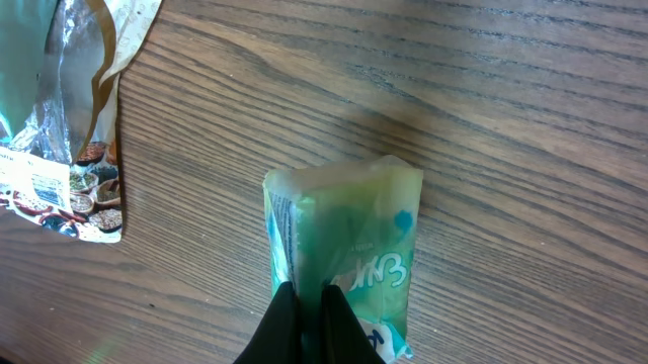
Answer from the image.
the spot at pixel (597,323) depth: 151 mm.
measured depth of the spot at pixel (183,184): 190 mm.
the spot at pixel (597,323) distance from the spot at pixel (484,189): 85 mm.
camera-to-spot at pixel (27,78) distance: 134 mm.
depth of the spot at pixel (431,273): 166 mm.
